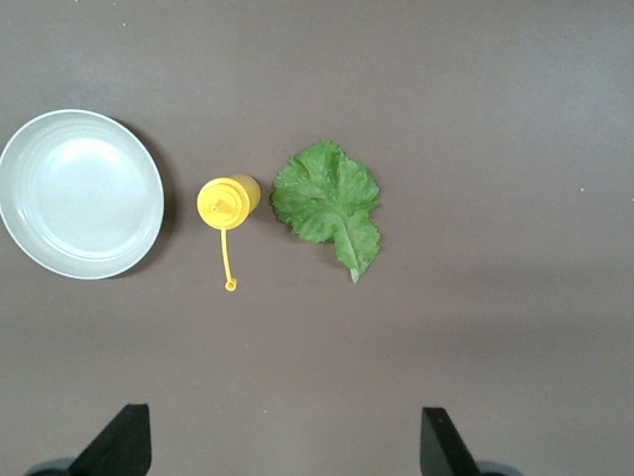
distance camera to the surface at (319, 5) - 52.4 cm.
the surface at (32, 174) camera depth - 55.3 cm.
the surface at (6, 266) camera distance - 58.3 cm.
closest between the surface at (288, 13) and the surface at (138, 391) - The surface at (288, 13).
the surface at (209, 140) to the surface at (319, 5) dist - 19.8 cm.
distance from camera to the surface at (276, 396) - 60.7 cm.
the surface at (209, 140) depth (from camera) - 55.2 cm.
